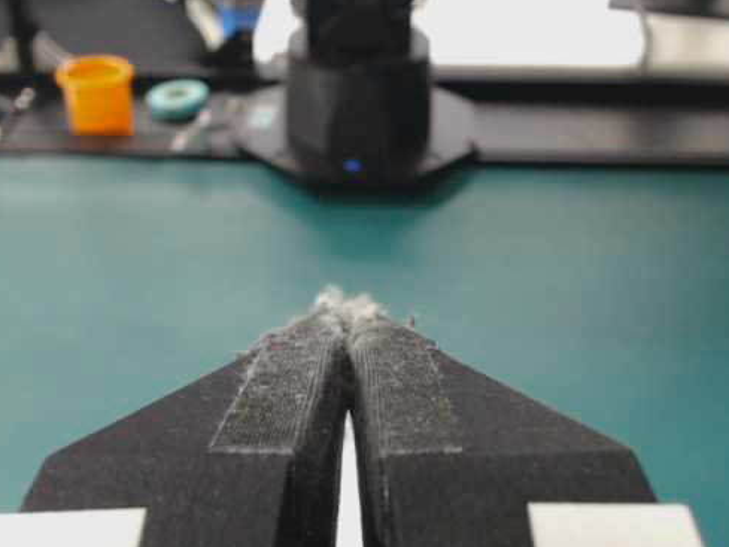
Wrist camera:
Between the surface at 404,29 and the surface at 683,134, the nearer to the camera turns out to be the surface at 404,29.
Depth comparison of the surface at 246,40 and the surface at 611,328: the farther is the surface at 246,40.
The depth at the surface at 279,23 is 112.1 cm.
The estimated depth of the surface at 513,11 from the camera is 118.7 cm.
From the viewpoint of this photo, the surface at 367,213 is 75.3 cm away.
